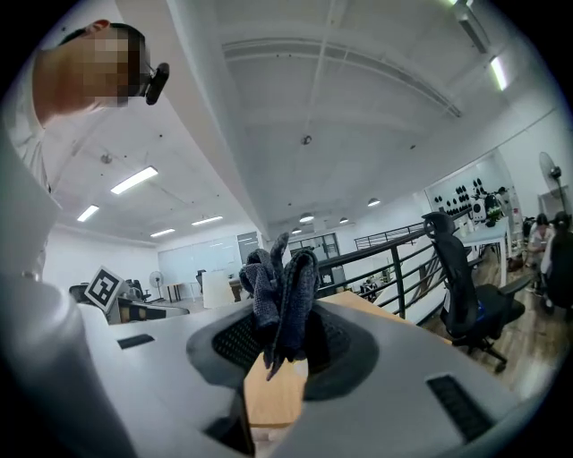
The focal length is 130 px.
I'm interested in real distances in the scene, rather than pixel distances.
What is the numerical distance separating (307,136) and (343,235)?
6.852 metres

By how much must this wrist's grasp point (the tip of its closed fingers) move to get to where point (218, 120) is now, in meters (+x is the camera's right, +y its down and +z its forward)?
(-0.538, -0.964, 0.739)

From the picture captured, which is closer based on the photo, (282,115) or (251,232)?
(282,115)

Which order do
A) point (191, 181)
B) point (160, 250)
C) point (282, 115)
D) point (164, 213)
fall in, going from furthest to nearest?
point (160, 250) > point (164, 213) > point (191, 181) > point (282, 115)

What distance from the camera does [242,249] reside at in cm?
527.2

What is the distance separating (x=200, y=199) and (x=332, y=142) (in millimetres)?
4370

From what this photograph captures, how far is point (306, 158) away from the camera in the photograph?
3335 mm

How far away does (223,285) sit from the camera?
606 millimetres

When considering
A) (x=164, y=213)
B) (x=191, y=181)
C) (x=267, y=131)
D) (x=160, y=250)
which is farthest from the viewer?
(x=160, y=250)

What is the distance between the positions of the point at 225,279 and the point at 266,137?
285.1 centimetres

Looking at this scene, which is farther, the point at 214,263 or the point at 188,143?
the point at 214,263

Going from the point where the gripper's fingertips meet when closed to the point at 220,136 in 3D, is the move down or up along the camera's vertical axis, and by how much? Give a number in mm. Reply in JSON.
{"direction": "up", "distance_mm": 838}

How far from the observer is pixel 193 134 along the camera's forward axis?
0.774m

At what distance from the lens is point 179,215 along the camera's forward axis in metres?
4.547

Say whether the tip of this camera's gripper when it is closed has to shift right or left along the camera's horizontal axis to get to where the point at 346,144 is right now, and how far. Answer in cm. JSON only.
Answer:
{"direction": "right", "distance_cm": 155.2}

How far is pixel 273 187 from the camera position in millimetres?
4351

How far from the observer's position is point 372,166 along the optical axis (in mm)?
4004

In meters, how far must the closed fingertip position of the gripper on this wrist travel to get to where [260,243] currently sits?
5.403

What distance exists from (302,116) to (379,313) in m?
3.033

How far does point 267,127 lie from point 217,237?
4486 millimetres

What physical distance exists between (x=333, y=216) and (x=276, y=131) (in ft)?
18.731

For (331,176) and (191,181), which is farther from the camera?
(331,176)

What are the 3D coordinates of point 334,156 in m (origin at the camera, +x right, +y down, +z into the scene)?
(1.355, -2.124, 3.402)

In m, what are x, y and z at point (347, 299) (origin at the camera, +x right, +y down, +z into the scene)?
(0.407, 0.442, 0.799)

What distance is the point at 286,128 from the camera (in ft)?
7.576

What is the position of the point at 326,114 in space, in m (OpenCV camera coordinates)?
(0.784, -2.298, 2.098)

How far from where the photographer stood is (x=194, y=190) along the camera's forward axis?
3.561m
